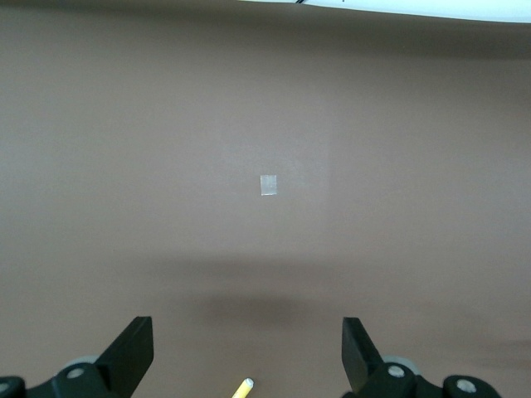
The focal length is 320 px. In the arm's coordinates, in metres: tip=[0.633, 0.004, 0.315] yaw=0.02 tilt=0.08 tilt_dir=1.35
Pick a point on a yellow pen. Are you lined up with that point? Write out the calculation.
Yellow pen: at (247, 385)
Where the gripper would land: (257, 241)
Offset right in the picture ≈ -0.018 m
Offset up in the picture ≈ -0.213 m
Picture right, in the arm's axes = (cos(yaw), sin(yaw)) = (cos(0.02), sin(0.02)) = (1.000, 0.020)
Picture up, in the arm's axes = (-sin(yaw), cos(yaw)) = (-0.020, 1.000)
Move = offset right * picture right + offset up * picture up = -0.018 * (1.000, 0.020) + (-0.213) * (-0.020, 1.000) = (-0.014, -0.213) m
Target = tip + move = (0.633, 0.004) + (-0.014, -0.213) = (0.619, -0.209) m
Distance to move = sqrt((-0.014)^2 + (-0.213)^2) = 0.213 m
Lined up (within 0.02 m)? 0.213 >= 0.02, so no
